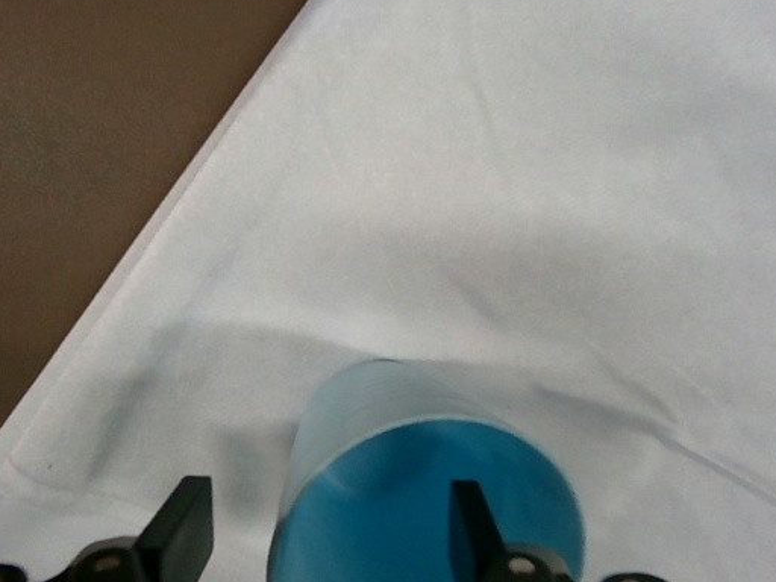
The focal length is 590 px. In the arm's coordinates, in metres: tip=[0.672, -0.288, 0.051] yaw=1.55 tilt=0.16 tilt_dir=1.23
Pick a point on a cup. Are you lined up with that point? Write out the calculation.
Cup: at (423, 537)
Where the gripper would land: (316, 448)
Offset right in the image ≈ 0.031 m
Offset up in the image ≈ -0.018 m
Image right, in the arm's axes = (cos(yaw), sin(yaw)) = (cos(1.55), sin(1.55)) = (0.021, 1.000)
Image up, in the arm's axes = (-sin(yaw), cos(yaw)) = (-1.000, 0.021)
Move = offset right × image right + offset up × image up = 0.031 × (0.021, 1.000) + (-0.018) × (-1.000, 0.021) = (0.019, 0.031) m
Goal = tip + move = (0.672, -0.288) + (0.019, 0.031) = (0.691, -0.257) m
Length of the move = √(0.019² + 0.031²) = 0.036 m
Lined up (within 0.02 m)? 0.036 ≥ 0.02, so no
